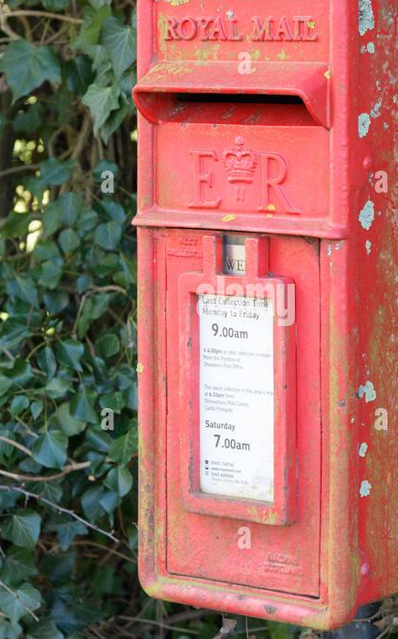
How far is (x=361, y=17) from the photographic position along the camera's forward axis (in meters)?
2.14

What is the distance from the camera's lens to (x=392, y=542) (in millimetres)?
2302

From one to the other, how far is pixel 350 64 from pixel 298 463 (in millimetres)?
615

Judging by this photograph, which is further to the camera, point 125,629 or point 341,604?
point 125,629

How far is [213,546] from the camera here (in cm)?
237

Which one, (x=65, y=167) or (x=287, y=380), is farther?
(x=65, y=167)

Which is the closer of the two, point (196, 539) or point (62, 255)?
point (196, 539)

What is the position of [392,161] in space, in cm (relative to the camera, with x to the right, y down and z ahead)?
(30, -24, 223)

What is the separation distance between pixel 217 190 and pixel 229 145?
0.07 meters

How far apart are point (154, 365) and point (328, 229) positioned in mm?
442

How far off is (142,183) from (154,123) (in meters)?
0.10

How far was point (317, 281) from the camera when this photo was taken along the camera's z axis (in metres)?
2.18

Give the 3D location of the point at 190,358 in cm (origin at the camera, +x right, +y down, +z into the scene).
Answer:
(-1, 6, 235)

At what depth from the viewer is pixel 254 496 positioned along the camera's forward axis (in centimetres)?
228

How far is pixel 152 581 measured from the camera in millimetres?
2452

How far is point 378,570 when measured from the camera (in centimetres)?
228

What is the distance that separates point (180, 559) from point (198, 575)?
0.16 ft

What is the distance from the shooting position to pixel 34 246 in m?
3.40

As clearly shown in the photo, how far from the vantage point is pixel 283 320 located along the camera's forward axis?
2202 millimetres

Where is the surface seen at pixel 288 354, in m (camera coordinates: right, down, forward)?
(0.14, 0.05, 2.21)

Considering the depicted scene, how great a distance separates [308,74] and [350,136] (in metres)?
0.11
